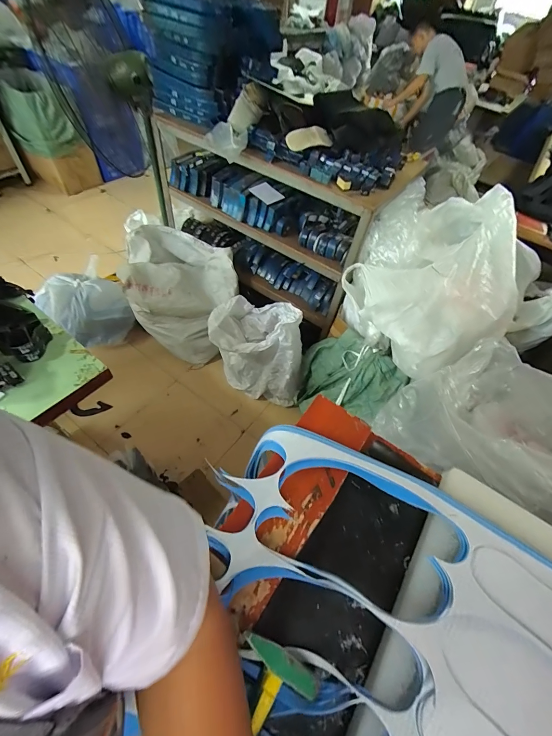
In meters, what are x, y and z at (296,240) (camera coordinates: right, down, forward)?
(0.088, -0.548, 1.331)

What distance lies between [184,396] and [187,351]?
0.800 ft

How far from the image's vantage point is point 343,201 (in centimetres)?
111.1

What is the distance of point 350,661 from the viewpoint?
1.214 feet

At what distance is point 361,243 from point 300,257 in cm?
26.3

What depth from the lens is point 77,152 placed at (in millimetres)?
1792

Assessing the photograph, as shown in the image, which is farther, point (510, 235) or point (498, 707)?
point (510, 235)

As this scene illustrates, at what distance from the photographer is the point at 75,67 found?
3.888 ft

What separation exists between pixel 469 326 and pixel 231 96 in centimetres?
121.3

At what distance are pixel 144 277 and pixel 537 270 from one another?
161.9 cm

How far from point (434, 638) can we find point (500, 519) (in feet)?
0.710

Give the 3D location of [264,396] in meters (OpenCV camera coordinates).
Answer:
(-0.064, 0.152, 1.666)

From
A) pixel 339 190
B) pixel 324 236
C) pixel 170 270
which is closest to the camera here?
pixel 339 190

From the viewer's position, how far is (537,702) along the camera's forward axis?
1.063 ft

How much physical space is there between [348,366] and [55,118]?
1932 millimetres

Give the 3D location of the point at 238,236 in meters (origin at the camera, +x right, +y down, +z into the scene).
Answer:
(-0.200, -0.707, 1.659)

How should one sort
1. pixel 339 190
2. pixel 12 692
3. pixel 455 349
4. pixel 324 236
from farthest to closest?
pixel 324 236, pixel 339 190, pixel 455 349, pixel 12 692

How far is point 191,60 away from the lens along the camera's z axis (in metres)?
1.054

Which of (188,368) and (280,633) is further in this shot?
(188,368)

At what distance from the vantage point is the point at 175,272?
4.979ft

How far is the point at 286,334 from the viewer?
4.204 ft

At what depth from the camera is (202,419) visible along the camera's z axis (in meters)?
1.568

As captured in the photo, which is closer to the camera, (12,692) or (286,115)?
(12,692)
